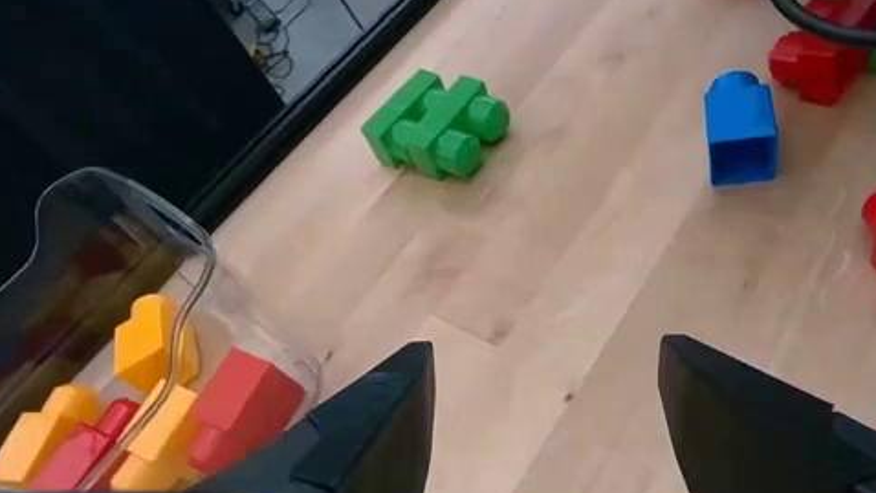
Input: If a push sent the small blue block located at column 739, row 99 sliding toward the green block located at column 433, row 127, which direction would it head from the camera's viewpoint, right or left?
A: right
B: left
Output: B: left
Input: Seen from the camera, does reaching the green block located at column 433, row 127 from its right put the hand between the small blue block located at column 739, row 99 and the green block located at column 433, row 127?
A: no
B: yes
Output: B: yes
